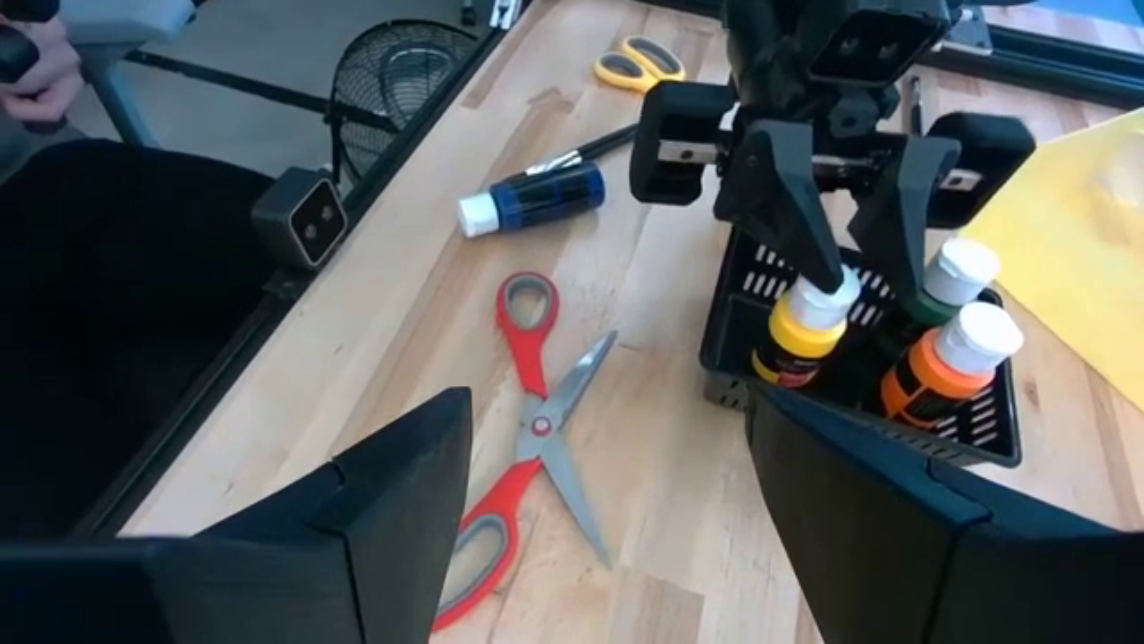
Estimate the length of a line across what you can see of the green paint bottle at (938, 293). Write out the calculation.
True size ≈ 7.3 cm
Opposite edges: (881, 356), (982, 245)
Apparent size = √((982 − 881)² + (356 − 245)²) = 150 px
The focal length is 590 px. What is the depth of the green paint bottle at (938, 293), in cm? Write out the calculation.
Depth = focal length × true size / apparent size = 590 × 7.3 / 150 = 28.7 cm
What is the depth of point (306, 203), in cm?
33.8
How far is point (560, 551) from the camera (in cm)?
28.2
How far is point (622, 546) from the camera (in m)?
0.285
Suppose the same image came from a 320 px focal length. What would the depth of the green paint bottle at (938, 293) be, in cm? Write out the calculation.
Depth = focal length × true size / apparent size = 320 × 7.3 / 150 = 15.6 cm
